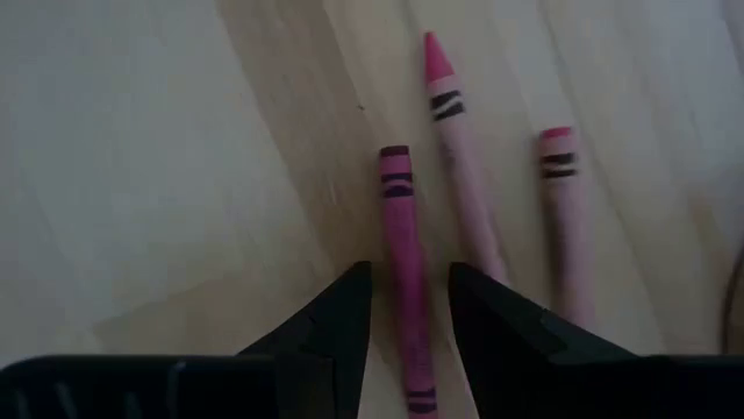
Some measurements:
[INFO] distance, fingertips to the red crayon at (559, 168): 2 inches
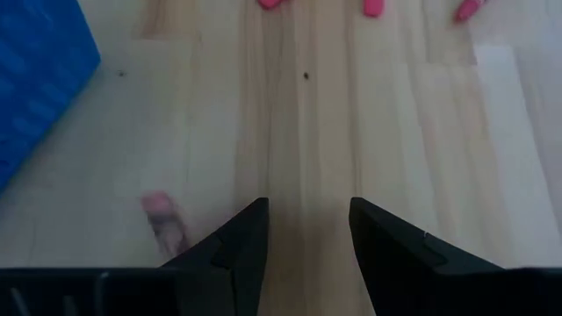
[INFO] distance, fingertips to the blue tray at (49, 55): 4 inches
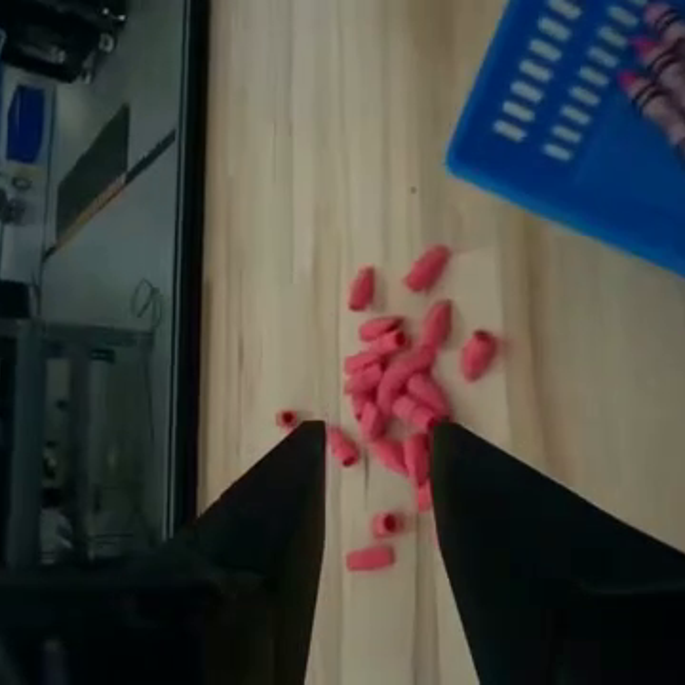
[INFO] distance, fingertips to the blue tray at (583, 162): 7 inches
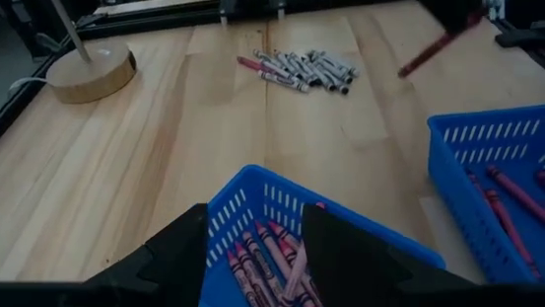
[INFO] distance, fingertips to the central blue basket at (263, 197): 7 inches
